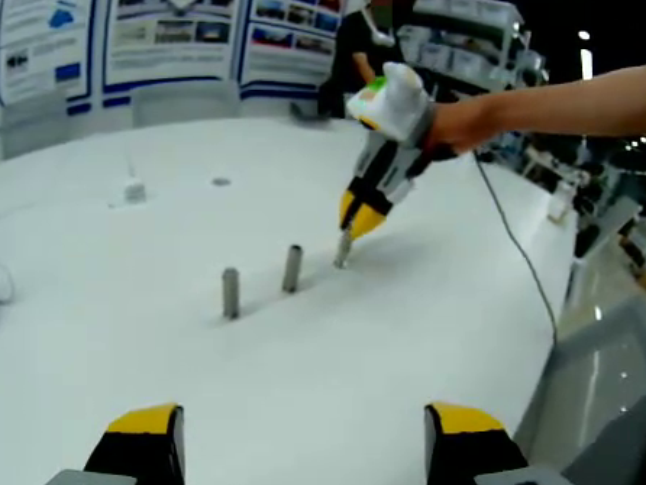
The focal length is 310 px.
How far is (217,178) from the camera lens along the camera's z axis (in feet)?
1.856

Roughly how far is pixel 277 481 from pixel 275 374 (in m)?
0.097

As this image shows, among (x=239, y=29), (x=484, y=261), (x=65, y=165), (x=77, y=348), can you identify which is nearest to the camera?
(x=77, y=348)

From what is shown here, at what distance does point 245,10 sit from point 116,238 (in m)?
2.213

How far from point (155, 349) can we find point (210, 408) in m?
0.079

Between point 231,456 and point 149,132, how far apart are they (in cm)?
95.8

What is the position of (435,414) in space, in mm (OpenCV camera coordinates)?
(41, 59, 91)

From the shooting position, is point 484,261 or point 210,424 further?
point 484,261

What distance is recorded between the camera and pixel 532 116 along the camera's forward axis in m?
0.254

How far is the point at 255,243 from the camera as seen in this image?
1.331 feet

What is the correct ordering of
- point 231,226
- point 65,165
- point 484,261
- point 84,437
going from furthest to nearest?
1. point 65,165
2. point 484,261
3. point 231,226
4. point 84,437

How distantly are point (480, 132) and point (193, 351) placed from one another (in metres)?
0.372

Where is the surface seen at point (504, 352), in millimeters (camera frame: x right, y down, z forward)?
(229, 130, 316)

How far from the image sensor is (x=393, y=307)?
0.349 metres

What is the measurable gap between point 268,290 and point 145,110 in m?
0.913

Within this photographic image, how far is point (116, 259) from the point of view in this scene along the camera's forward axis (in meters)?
0.319

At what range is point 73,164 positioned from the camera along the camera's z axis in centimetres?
54.7

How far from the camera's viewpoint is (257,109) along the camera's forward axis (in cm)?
231.0

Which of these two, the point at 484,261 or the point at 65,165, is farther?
the point at 65,165

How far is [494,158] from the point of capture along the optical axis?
157.9cm

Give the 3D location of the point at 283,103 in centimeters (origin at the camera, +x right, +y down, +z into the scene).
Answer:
(-32.2, -120.0, 243.8)

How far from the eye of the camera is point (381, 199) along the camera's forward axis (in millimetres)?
335
